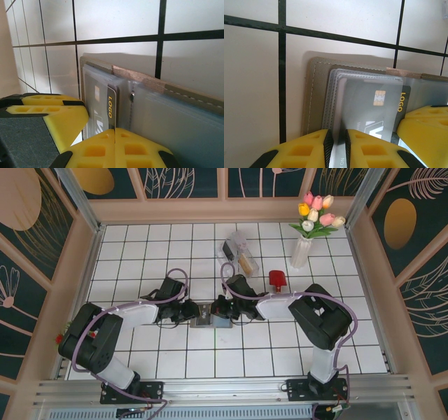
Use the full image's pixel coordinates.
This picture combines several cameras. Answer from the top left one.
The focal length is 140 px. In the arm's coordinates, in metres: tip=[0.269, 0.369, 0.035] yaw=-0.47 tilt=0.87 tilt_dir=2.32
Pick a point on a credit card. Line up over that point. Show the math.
Credit card: at (112, 104)
Spot straight below the gripper: (126, 130)
Offset right in the picture ≈ -0.005 m
Offset up in the picture ≈ 0.021 m
Picture right, in the arm's axes = (cos(yaw), sin(yaw)) = (cos(-0.47), sin(-0.47)) = (0.892, -0.453)
Picture up, in the arm's axes = (-sin(yaw), cos(yaw)) = (0.453, 0.892)
Move = offset right × picture right + offset up × picture up = -0.005 × (0.892, -0.453) + 0.021 × (0.453, 0.892) = (0.005, 0.021) m
Goal = tip + move = (0.269, 0.369) + (0.005, 0.021) = (0.274, 0.390) m
Distance to move = √(0.005² + 0.021²) = 0.022 m
Lined up already (within 0.02 m)? 0.022 ≥ 0.02, so no
